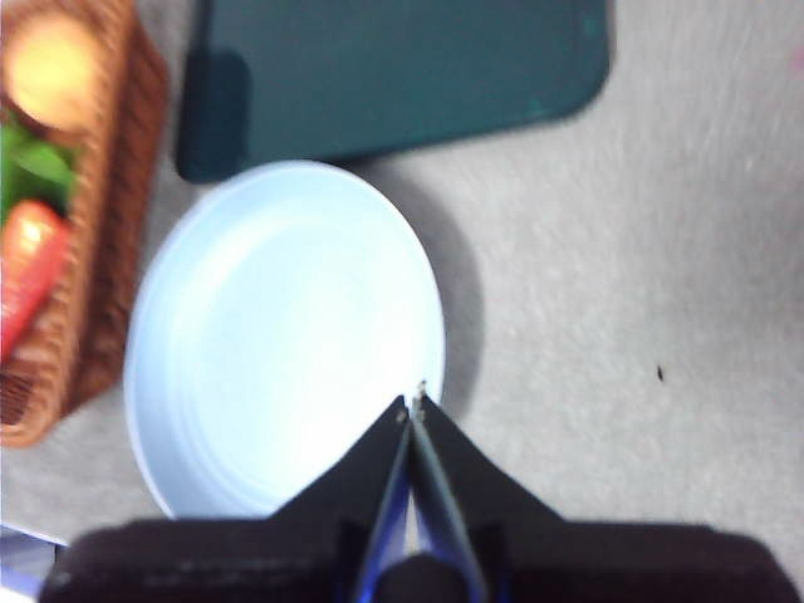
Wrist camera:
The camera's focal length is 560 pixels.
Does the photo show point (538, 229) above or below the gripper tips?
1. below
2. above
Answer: 2
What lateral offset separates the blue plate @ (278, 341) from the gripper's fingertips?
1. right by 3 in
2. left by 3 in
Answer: 2
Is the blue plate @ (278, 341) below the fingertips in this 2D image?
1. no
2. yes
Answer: 1
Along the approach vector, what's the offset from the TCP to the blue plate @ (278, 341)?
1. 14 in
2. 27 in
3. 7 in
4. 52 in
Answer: 3
